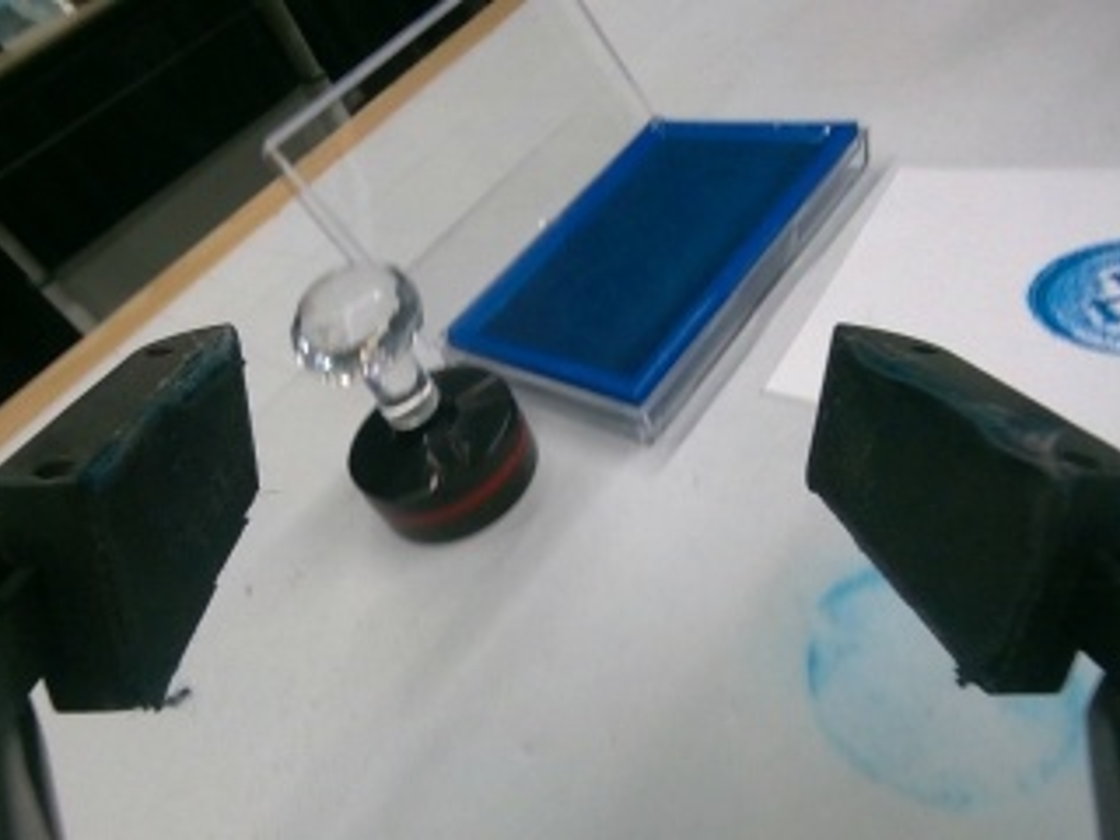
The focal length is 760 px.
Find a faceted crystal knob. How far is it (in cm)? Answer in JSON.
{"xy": [355, 323], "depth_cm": 18.3}
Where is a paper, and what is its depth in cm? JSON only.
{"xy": [1058, 271], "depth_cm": 20.0}
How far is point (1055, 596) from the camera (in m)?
0.071
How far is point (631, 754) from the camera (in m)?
0.160
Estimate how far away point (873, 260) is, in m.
0.229
